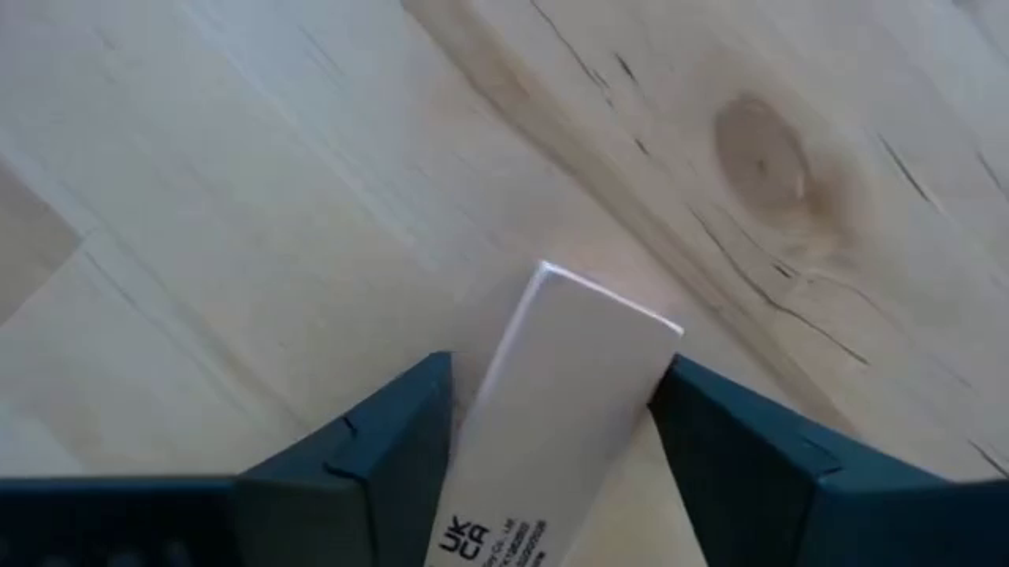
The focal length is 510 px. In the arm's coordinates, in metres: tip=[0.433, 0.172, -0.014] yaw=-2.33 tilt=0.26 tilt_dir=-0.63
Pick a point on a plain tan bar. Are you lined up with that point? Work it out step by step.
Plain tan bar: at (555, 413)
Where the gripper would land: (563, 372)
Offset right in the image ≈ -0.002 m
Offset up in the image ≈ -0.002 m
Image right, in the arm's axes = (cos(yaw), sin(yaw)) = (cos(-2.33), sin(-2.33)) = (-0.688, -0.725)
Image up, in the arm's axes = (-sin(yaw), cos(yaw)) = (0.725, -0.688)
Move = offset right * image right + offset up * image up = -0.002 * (-0.688, -0.725) + (-0.002) * (0.725, -0.688) = (0.000, 0.003) m
Target = tip + move = (0.433, 0.172) + (0.000, 0.003) = (0.433, 0.175) m
Distance to move = sqrt(0.000^2 + 0.003^2) = 0.003 m
Lined up (within 0.02 m)? 0.003 < 0.02, so yes
